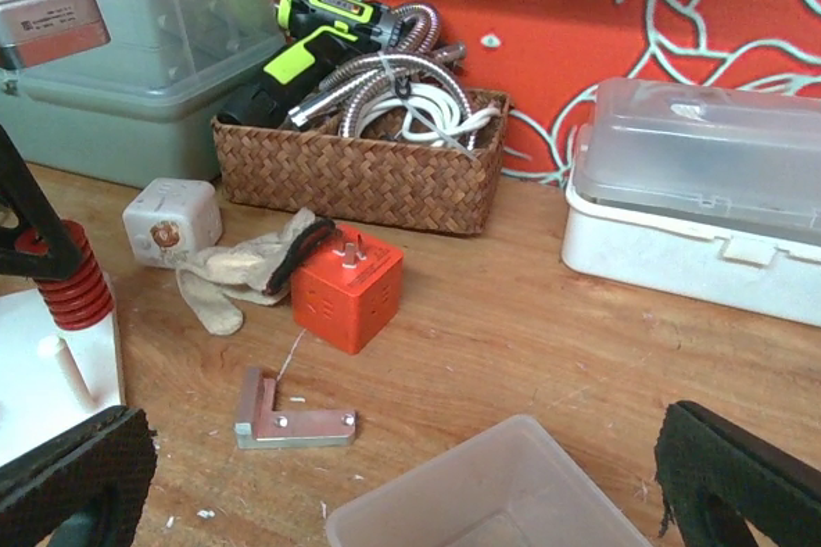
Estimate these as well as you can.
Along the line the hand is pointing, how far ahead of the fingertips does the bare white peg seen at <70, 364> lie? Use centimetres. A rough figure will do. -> 16 centimetres
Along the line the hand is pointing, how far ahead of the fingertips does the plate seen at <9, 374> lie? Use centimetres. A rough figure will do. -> 19 centimetres
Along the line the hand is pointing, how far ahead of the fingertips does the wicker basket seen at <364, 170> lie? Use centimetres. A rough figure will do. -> 38 centimetres
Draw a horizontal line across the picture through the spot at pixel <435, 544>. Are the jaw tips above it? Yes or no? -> yes
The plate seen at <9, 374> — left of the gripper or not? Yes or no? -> yes
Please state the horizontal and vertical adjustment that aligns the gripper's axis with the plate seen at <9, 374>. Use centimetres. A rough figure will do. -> 25 centimetres to the left / 15 centimetres down
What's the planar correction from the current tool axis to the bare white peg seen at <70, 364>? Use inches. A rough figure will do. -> 7 inches to the left / 5 inches down
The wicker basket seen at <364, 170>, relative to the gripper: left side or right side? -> left
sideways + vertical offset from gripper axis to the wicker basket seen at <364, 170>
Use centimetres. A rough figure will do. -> 4 centimetres to the left / 8 centimetres down
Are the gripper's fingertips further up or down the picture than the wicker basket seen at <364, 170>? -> down
